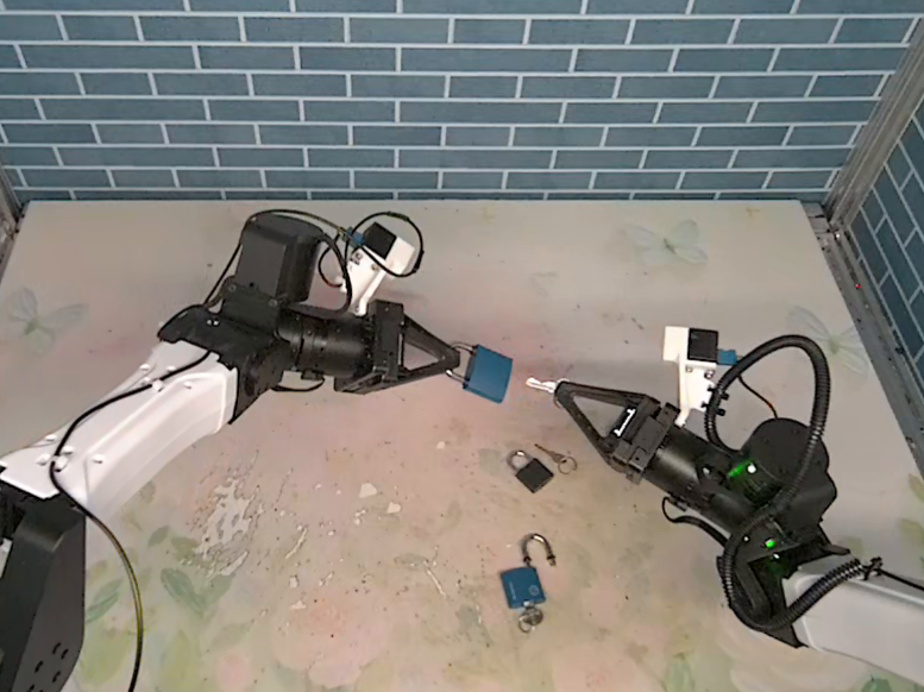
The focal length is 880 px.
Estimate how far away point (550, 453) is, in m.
0.996
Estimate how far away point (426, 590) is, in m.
0.893
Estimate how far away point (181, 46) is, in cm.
106.6
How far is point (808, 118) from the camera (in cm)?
115.7
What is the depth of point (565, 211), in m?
1.246
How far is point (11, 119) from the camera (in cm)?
115.4
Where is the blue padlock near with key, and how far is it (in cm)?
(522, 586), 88.3 cm
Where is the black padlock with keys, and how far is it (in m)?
(534, 472), 0.978 m
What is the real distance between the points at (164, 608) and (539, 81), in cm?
74.7
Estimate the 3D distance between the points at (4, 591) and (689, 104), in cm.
98.3
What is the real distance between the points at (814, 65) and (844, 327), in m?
0.333
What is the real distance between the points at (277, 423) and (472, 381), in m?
0.309
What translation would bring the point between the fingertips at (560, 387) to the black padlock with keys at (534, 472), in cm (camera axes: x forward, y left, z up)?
17.9, -0.5, -11.6
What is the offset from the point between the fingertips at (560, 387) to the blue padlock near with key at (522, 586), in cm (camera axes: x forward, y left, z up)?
8.4, 2.2, -21.1
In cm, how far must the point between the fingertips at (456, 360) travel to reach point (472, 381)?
2.4
